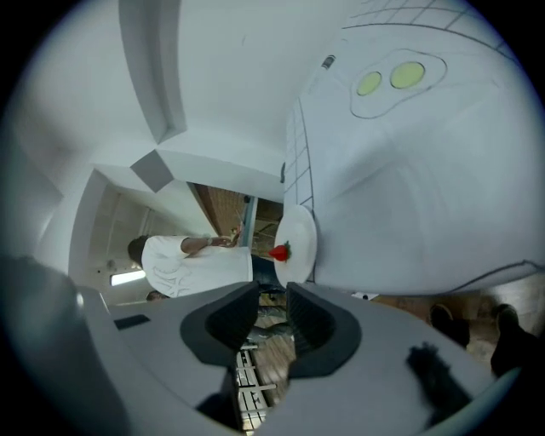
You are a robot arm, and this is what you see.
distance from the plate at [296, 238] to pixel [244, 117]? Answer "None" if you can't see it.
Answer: 71.5 centimetres
